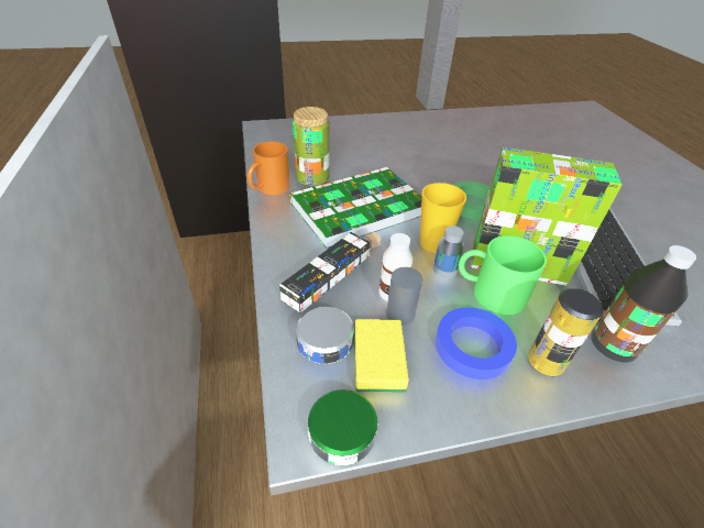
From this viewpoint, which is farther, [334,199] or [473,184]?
[473,184]

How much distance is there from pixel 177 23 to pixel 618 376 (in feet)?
5.473

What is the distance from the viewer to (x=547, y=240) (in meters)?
0.696

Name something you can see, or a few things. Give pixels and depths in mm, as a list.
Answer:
- bottle (394, 261): 648 mm
- sponge (380, 356): 592 mm
- can (325, 334): 606 mm
- mug (270, 168): 879 mm

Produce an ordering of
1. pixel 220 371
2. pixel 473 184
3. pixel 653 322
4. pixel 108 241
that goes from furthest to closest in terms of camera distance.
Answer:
pixel 220 371 > pixel 473 184 > pixel 108 241 > pixel 653 322

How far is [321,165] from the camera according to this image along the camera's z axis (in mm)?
920

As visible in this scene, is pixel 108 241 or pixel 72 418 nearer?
pixel 72 418

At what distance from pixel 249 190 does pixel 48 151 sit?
37.1 cm

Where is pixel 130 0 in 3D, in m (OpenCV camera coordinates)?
(-0.741, -0.881, 1.418)

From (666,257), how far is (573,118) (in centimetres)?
89.7

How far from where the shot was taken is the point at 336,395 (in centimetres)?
53.7

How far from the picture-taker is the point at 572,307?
1.732 ft

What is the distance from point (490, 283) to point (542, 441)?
1.009 metres

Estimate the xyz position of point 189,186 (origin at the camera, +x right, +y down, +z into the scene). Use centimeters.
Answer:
(-73.4, -35.1, 191.9)

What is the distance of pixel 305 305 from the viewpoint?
678 millimetres

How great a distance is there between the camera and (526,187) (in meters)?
0.645

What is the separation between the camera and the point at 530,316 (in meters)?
0.693

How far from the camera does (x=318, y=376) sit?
0.596 meters
